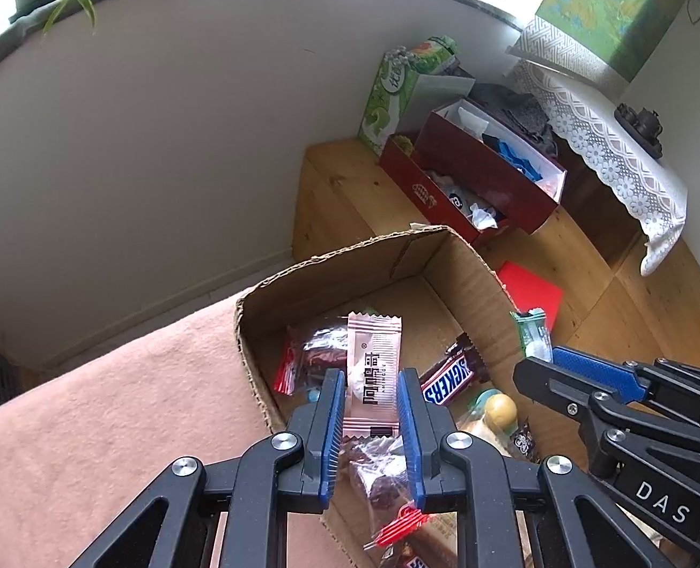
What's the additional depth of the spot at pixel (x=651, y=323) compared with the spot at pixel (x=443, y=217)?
approximately 109 millimetres
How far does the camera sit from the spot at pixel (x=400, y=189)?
approximately 713 millimetres
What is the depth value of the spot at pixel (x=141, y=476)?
approximately 158 millimetres
